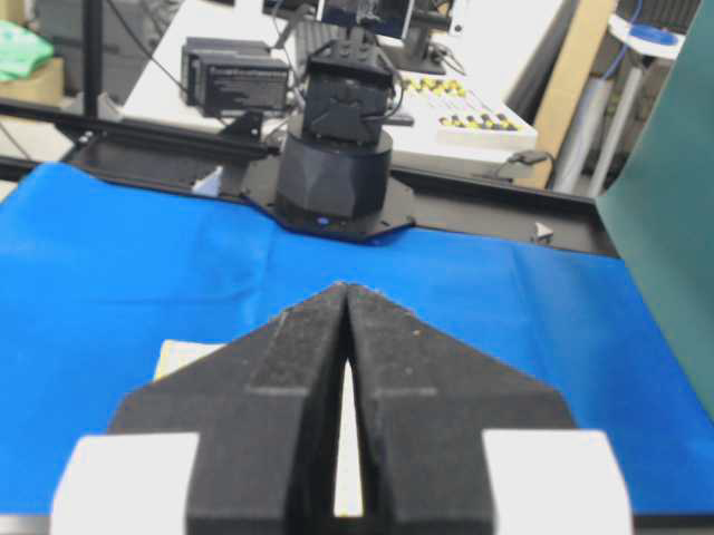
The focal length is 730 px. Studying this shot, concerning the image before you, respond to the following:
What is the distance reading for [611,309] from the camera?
667mm

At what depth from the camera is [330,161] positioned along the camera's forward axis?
2.210ft

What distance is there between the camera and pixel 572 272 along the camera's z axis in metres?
0.72

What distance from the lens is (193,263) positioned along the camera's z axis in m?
0.64

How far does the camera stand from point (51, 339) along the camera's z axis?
20.83 inches

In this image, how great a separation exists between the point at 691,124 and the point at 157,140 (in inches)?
23.68

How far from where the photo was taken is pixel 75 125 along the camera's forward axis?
90.0cm

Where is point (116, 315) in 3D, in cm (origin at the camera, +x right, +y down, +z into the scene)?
(-18.2, 2.9, 56.1)

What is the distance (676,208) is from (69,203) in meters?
0.56

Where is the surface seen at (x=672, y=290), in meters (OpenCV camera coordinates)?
(0.275, 0.011, 0.624)

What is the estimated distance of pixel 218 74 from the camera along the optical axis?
40.06 inches

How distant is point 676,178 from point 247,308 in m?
0.38

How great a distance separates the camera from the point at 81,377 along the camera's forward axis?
0.50 m

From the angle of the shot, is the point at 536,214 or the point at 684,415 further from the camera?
the point at 536,214

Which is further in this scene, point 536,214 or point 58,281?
point 536,214

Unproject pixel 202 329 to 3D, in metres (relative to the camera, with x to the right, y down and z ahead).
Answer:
(-0.115, 0.039, 0.556)

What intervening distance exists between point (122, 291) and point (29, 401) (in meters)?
0.14

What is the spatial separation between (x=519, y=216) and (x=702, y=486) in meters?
0.41

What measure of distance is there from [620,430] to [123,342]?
37.4 cm

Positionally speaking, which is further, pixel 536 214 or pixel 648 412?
pixel 536 214

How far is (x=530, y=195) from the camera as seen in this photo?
868mm
